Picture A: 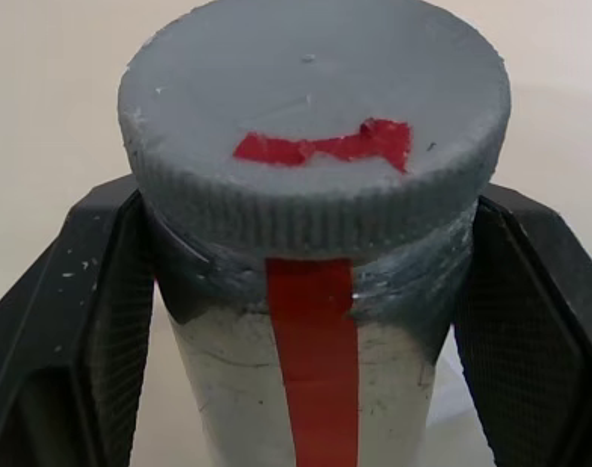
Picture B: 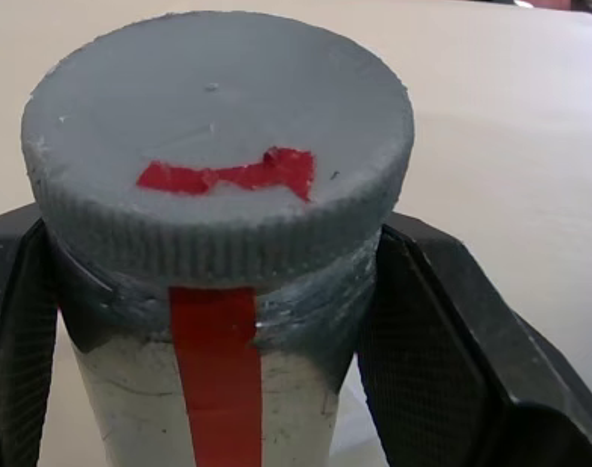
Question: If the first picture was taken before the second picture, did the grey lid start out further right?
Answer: yes

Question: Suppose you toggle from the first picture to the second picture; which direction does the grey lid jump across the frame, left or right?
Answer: left

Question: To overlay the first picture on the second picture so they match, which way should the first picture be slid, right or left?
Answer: left

